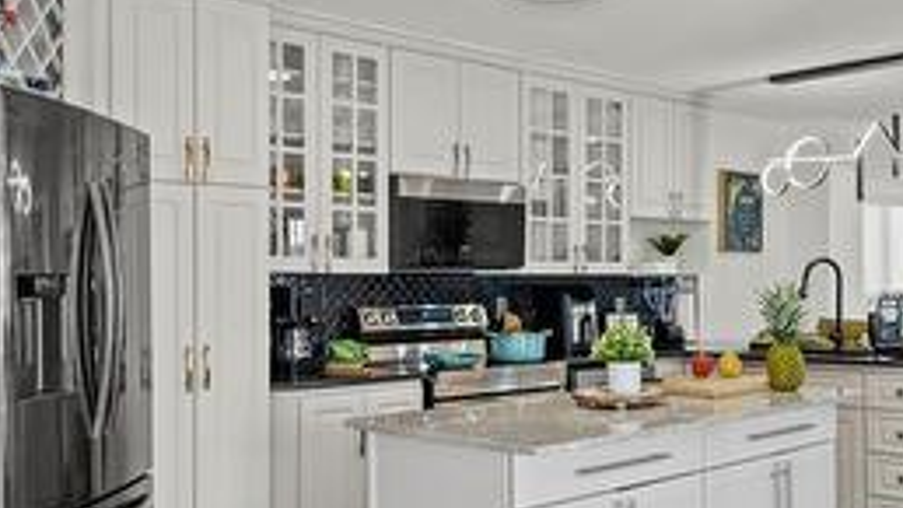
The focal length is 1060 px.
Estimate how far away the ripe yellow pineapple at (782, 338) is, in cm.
378.6
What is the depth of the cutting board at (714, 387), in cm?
343.6
